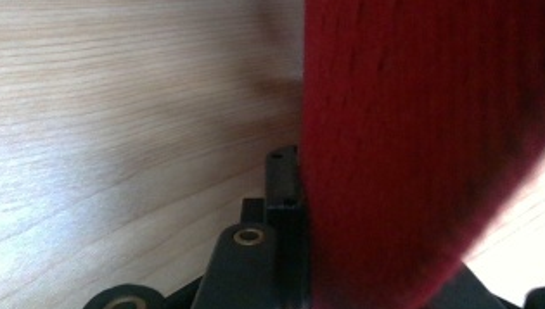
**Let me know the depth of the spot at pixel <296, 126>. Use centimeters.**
14.6 cm.

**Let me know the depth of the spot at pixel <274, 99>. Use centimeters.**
14.9 cm.

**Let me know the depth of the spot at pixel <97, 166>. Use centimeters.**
11.6 cm.

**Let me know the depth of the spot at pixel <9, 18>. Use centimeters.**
13.0 cm.

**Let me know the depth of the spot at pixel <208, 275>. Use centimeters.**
6.4 cm.

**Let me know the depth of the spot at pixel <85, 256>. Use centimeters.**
10.4 cm.

